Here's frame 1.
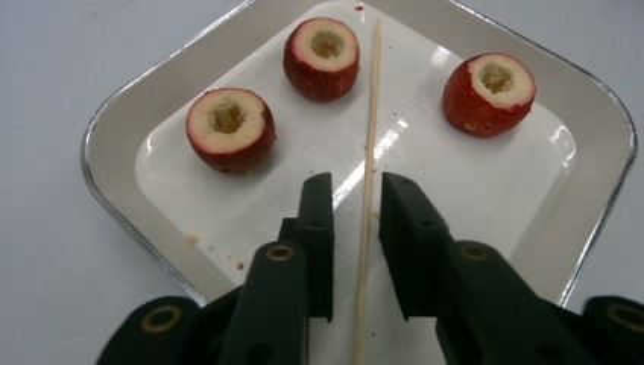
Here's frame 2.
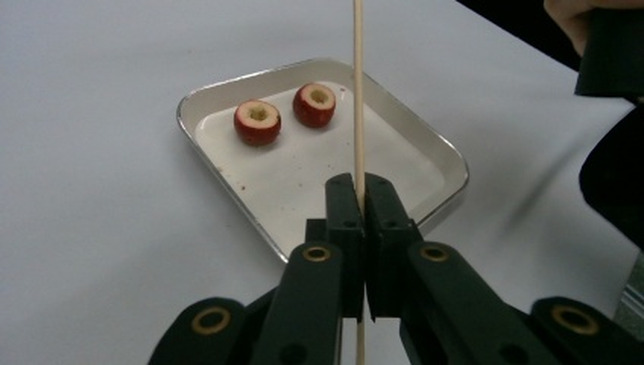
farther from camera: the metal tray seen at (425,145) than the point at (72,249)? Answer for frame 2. Yes.
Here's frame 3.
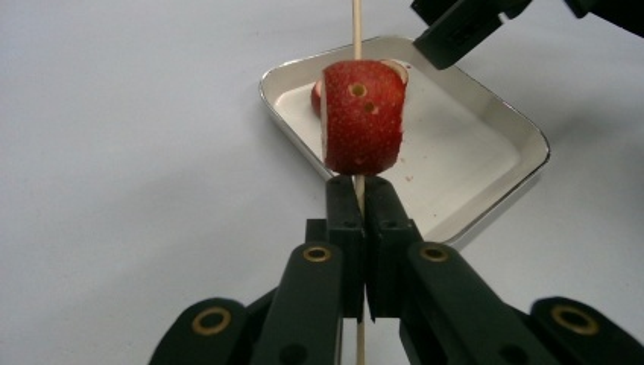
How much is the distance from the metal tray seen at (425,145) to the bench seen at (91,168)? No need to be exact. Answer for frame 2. About 21 centimetres, straight-line.
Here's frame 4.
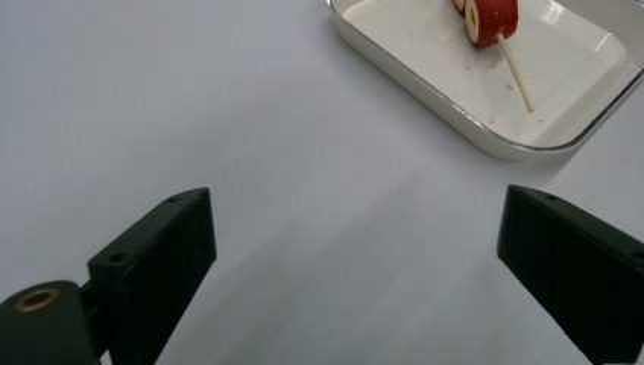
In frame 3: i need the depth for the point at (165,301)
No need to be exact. Around 14 centimetres.
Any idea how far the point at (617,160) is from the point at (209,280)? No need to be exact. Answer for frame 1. ~14 centimetres
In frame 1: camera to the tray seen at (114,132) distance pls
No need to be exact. Depth: 11 centimetres.
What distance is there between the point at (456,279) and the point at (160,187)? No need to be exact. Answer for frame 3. Somewhere around 15 centimetres.
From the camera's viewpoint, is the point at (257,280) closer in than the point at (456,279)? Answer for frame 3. No.
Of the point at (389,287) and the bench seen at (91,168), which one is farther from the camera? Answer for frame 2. The farther one is the bench seen at (91,168).
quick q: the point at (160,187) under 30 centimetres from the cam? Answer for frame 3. Yes.
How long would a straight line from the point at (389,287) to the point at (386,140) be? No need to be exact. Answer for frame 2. It comes to 18 centimetres.
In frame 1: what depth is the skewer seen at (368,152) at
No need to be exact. Its depth is about 13 centimetres.
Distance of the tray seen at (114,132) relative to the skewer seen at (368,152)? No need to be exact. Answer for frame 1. roughly 9 centimetres
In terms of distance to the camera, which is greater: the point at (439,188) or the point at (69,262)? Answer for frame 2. It's the point at (439,188).
